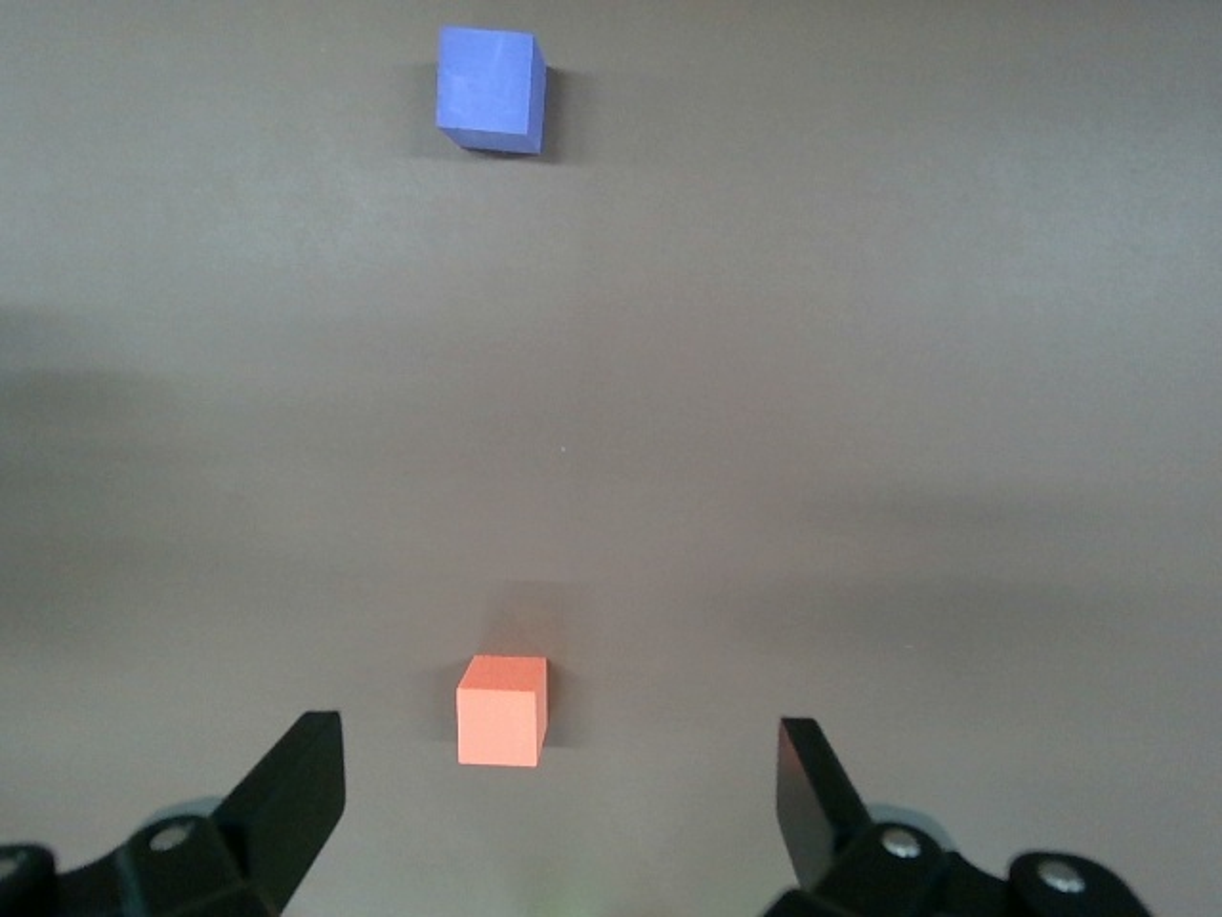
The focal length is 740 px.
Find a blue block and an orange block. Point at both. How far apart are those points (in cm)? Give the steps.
Blue block: pixel (489, 71), depth: about 46.2 cm
Orange block: pixel (503, 688), depth: about 55.5 cm
Gap across the image: about 41.6 cm
Depth gap = 55.5 - 46.2 = 9.3 cm
Distance = sqrt(gap across the image^2 + depth gap^2) = sqrt(41.6^2 + 9.3^2) = 42.6 cm
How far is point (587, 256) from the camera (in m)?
0.537
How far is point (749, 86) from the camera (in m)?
0.511
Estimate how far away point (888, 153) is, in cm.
51.7
